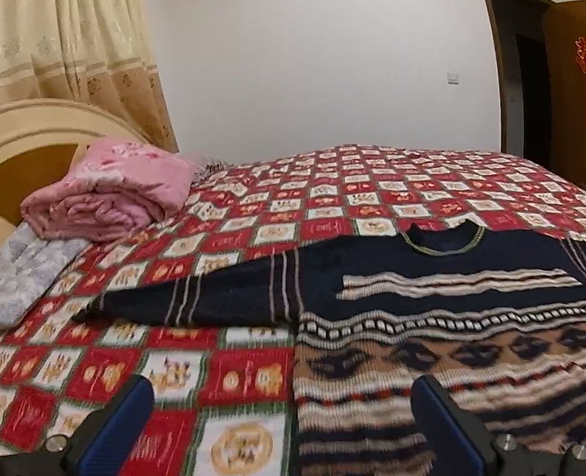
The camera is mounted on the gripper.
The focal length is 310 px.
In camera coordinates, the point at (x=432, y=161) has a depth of 1.10m.
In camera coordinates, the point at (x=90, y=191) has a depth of 0.71m.
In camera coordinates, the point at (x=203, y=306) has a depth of 0.40m.
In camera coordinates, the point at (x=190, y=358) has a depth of 0.31m.
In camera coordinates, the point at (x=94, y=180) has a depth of 0.70m.
